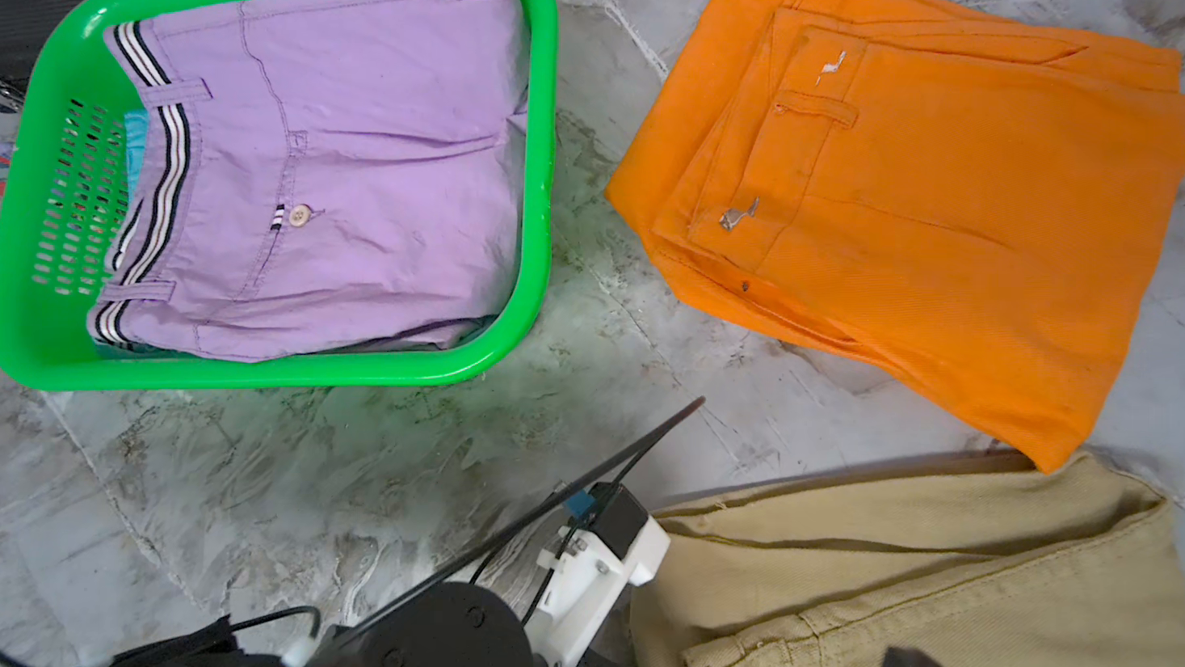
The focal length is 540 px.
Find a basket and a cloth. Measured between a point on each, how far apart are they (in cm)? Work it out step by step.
Basket: at (63, 207), depth ≈ 36.6 cm
Cloth: at (897, 177), depth ≈ 34.0 cm
Offset in the image plane ≈ 55.0 cm
Depth offset = 36.6 - 34.0 = 2.6 cm
Total distance = sqrt(offset in the image plane^2 + depth offset^2) = sqrt(55.0^2 + 2.6^2) = 55.1 cm
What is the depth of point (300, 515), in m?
0.393
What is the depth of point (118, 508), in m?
0.416
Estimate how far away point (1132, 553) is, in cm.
28.2
